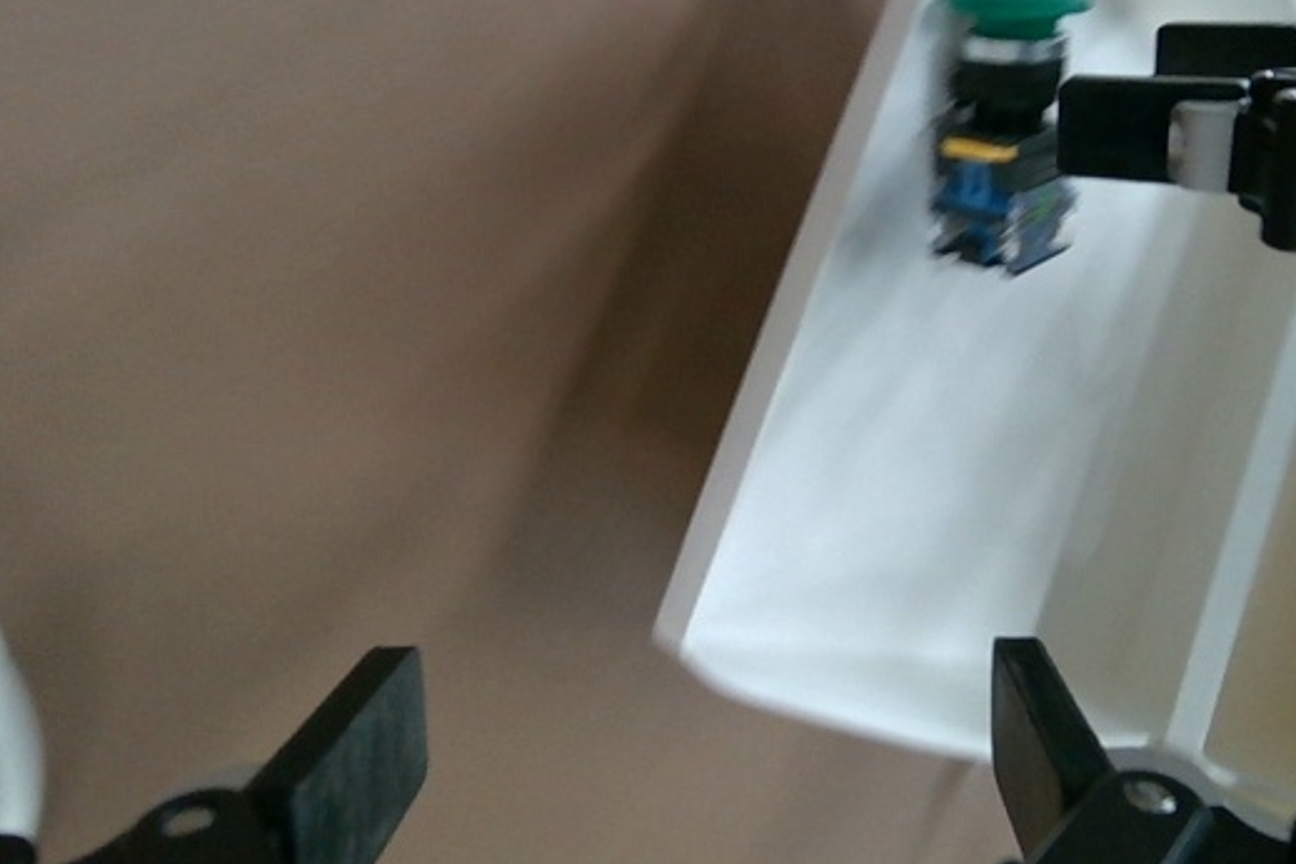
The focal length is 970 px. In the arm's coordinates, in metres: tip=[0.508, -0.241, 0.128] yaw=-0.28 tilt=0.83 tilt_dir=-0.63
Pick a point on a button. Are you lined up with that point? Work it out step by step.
Button: pixel (1005, 111)
Where the gripper would land if lowered straight down: (364, 420)
Error right in the picture ~ 0.150 m
Error up in the picture ~ 0.071 m
Picture right, in the arm's axes = (cos(yaw), sin(yaw)) = (cos(-0.28), sin(-0.28)) = (0.961, -0.276)
Picture up, in the arm's axes = (-sin(yaw), cos(yaw)) = (0.276, 0.961)
Move = error right * picture right + error up * picture up = 0.150 * (0.961, -0.276) + 0.071 * (0.276, 0.961) = (0.164, 0.027) m
Goal = tip + move = (0.508, -0.241) + (0.164, 0.027) = (0.672, -0.214) m
Length of the move = sqrt(0.164**2 + 0.027**2) = 0.166 m
Lined up (within 0.02 m)? 0.166 >= 0.02, so no
